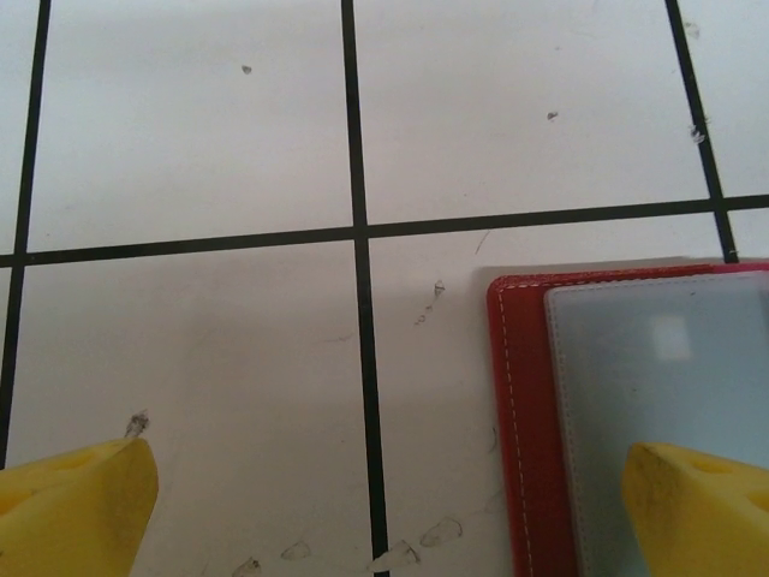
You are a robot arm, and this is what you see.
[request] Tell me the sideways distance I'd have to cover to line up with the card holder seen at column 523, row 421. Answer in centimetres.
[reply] Right by 3.3 centimetres
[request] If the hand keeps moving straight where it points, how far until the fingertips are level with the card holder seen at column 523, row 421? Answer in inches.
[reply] Roughly 0.9 inches
